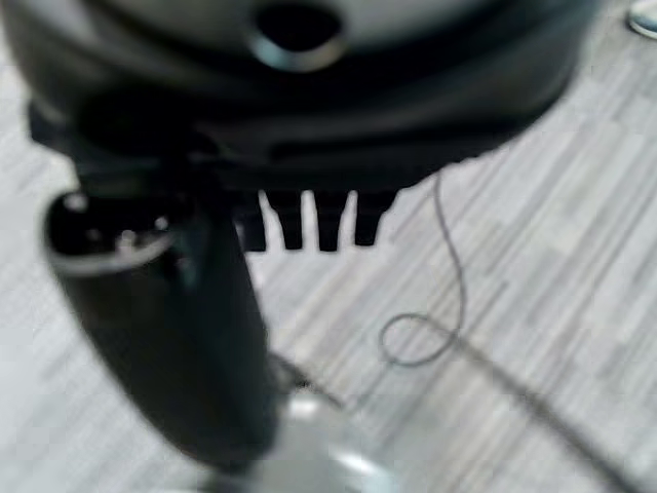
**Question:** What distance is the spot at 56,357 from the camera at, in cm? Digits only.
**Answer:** 73.3

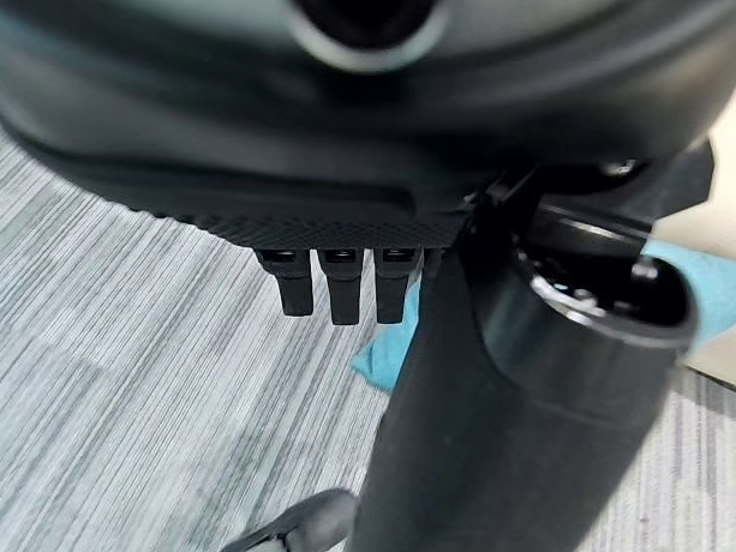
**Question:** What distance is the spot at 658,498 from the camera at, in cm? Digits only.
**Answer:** 65.9

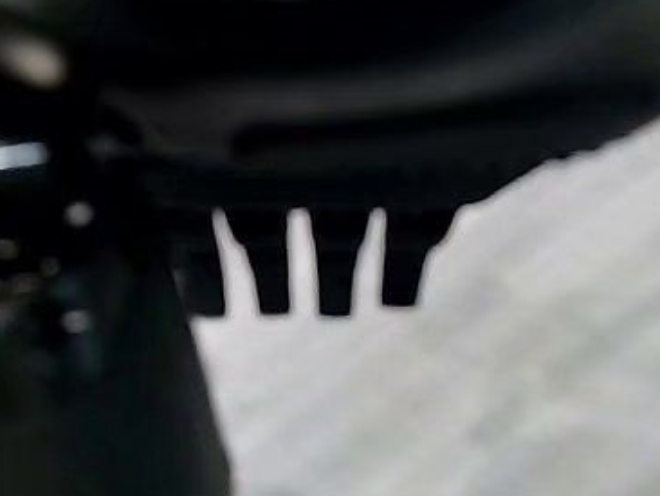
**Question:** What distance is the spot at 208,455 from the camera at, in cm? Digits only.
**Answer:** 7.3

